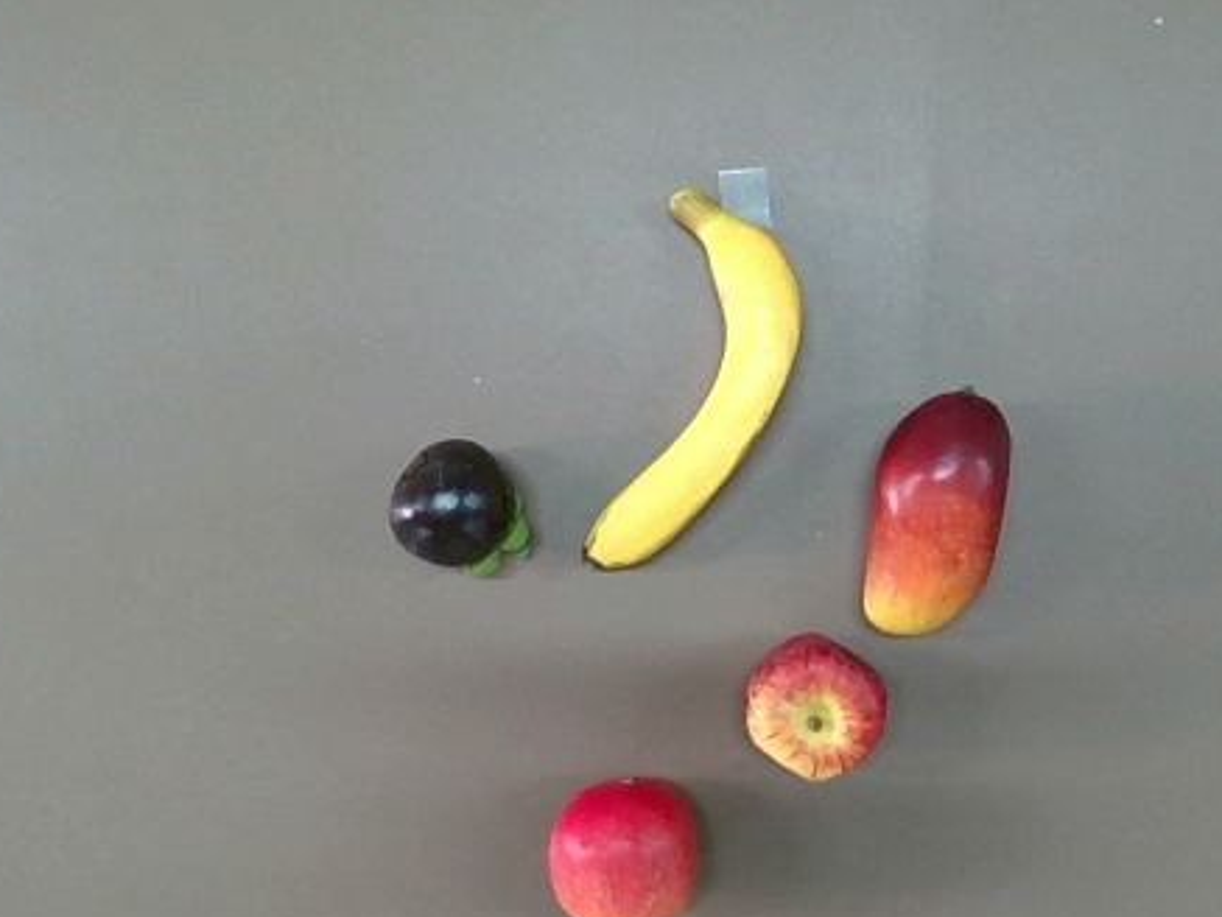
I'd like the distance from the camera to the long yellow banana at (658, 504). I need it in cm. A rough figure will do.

~53 centimeters

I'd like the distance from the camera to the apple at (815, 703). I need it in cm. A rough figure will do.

~52 centimeters

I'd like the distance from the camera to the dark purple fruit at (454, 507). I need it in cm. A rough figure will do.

~52 centimeters

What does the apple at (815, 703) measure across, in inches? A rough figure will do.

~3 inches

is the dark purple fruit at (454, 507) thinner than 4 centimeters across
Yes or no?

No

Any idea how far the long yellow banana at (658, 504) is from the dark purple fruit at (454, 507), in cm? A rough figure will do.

~10 centimeters

